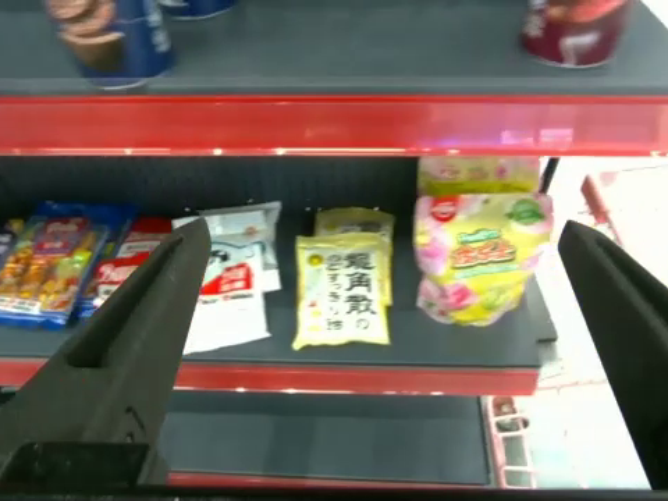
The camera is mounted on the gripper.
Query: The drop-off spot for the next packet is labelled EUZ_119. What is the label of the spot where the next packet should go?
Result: EUZ_119
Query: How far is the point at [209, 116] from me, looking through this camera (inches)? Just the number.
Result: 12.4
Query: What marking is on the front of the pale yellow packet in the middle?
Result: It has large black Japanese characters written vertically on it.
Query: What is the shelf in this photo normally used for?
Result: It is normally used for storing and displaying goods.
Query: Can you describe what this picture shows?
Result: A gripper's two dark fingers reach toward a dark shelf with red edges that holds several colourful packets, with some cans on the level above.
